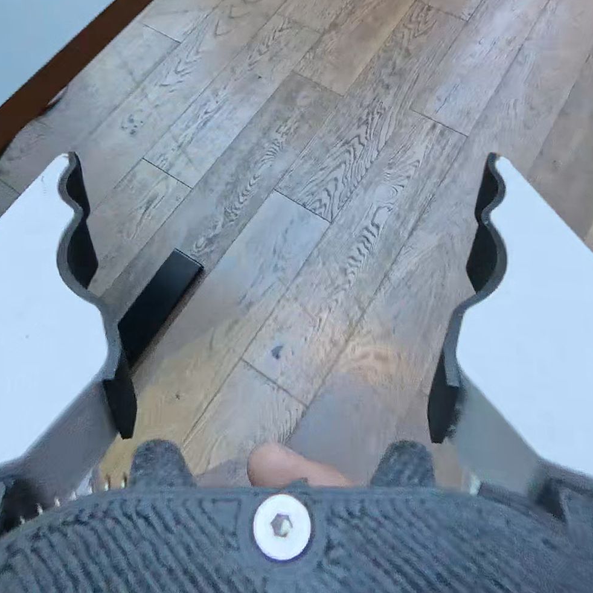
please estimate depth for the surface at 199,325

108.1 cm

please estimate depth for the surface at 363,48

126.4 cm

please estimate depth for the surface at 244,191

115.9 cm

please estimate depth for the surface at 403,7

130.1 cm

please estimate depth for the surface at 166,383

105.4 cm

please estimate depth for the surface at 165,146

119.3 cm

